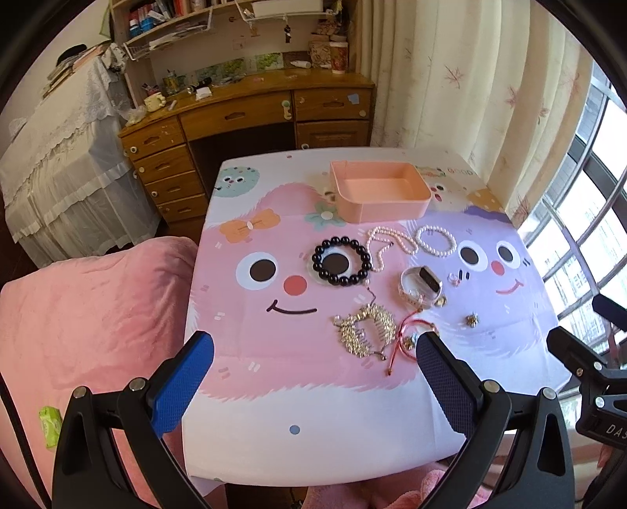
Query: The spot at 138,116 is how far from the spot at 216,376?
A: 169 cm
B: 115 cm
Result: B
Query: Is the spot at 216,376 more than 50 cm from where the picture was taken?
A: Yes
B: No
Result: B
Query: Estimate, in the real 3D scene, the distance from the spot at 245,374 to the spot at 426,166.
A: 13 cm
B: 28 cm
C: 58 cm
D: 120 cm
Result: C
